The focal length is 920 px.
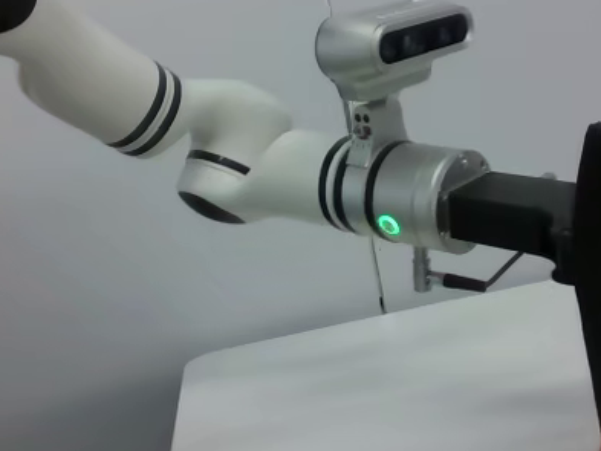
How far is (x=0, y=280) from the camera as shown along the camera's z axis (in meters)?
0.79

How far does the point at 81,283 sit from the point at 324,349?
21.5 cm

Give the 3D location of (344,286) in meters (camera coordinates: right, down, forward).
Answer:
(0.040, 0.055, 0.832)

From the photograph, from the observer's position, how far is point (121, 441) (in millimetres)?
833

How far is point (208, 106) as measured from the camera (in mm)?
564

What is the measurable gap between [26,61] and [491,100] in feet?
1.49

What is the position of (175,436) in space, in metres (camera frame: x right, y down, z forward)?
(-0.085, 0.144, 0.642)

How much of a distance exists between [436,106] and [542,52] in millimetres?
106

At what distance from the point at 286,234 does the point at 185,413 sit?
19.8 cm

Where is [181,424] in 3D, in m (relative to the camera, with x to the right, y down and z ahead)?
(-0.084, 0.140, 0.664)

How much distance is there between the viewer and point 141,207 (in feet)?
2.61

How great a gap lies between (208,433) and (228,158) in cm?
19.4

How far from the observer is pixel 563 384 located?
60.4cm

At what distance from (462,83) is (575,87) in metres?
0.10

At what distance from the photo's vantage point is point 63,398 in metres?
0.82

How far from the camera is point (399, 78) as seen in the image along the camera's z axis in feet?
1.55

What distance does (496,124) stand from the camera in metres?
0.82

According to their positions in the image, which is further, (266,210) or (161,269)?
(161,269)

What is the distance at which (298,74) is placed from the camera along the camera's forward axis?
790 millimetres

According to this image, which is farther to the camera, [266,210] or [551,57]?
[551,57]

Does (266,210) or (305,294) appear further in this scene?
(305,294)
